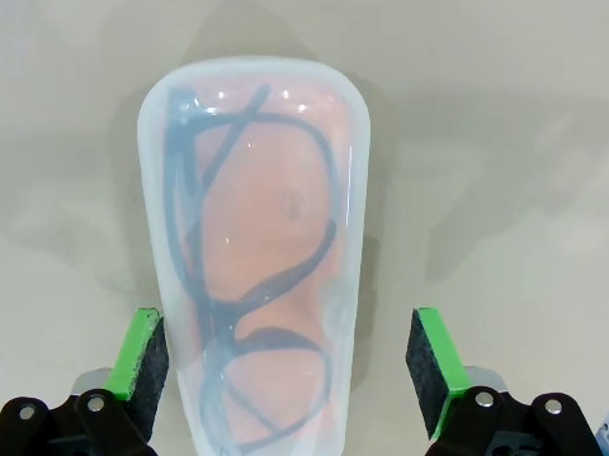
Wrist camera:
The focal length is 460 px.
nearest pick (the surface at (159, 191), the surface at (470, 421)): The surface at (470, 421)
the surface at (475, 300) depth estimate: 0.174 meters
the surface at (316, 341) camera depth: 0.145 meters
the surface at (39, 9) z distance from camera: 0.114 meters
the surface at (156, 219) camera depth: 0.127 meters
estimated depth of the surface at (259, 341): 0.142 meters
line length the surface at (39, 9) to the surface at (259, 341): 0.126 meters
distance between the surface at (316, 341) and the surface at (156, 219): 0.063 meters
